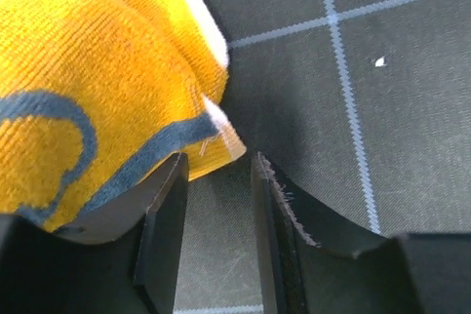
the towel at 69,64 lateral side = left
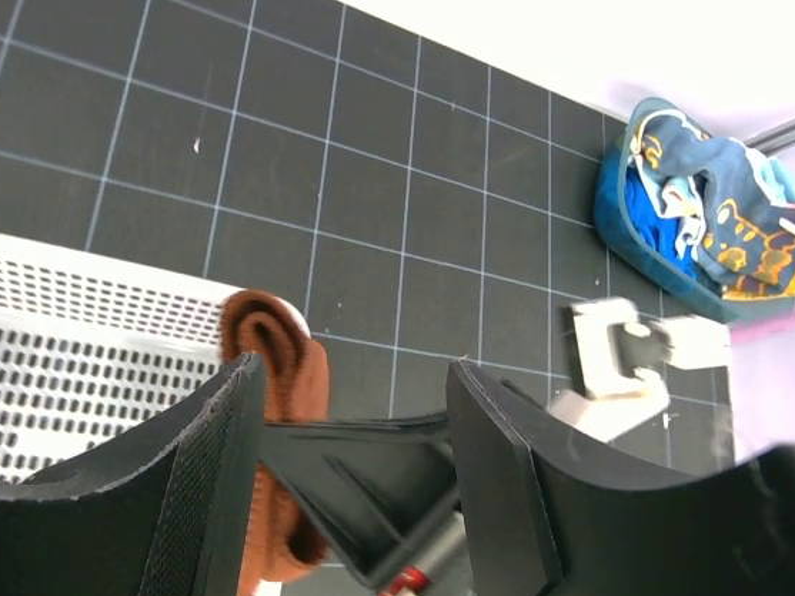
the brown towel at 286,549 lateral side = left
